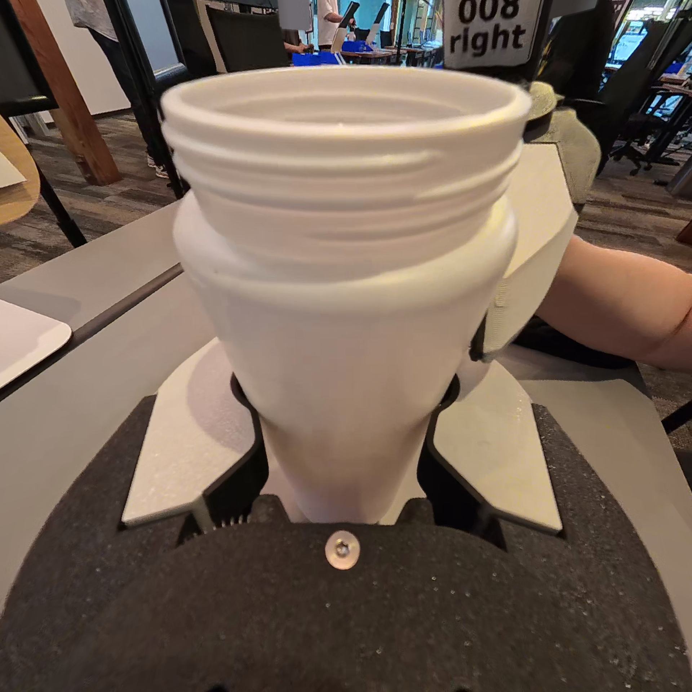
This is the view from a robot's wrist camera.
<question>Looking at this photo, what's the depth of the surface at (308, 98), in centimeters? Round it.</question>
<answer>7</answer>
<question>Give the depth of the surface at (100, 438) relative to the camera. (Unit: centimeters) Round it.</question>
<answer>24</answer>
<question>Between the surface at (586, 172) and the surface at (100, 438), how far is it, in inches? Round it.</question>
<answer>14</answer>
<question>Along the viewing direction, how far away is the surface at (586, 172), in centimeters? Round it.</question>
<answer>10</answer>
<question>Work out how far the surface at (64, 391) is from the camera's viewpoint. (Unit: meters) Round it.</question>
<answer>0.27</answer>
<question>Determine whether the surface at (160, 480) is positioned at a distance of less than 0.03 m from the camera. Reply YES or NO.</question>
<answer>NO.</answer>
